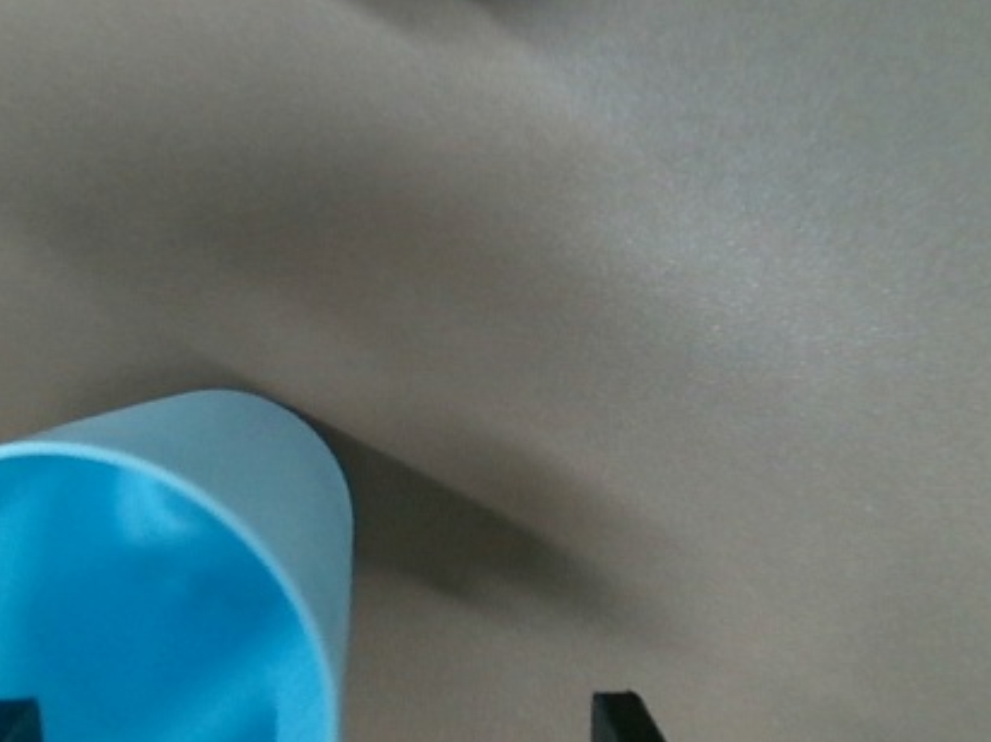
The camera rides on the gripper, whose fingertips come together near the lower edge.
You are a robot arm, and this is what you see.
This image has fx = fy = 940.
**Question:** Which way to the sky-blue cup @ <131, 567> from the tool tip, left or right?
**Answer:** left

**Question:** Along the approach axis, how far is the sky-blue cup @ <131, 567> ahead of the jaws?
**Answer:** 49 millimetres

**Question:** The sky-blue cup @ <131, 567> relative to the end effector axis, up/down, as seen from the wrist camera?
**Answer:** up: 9 millimetres

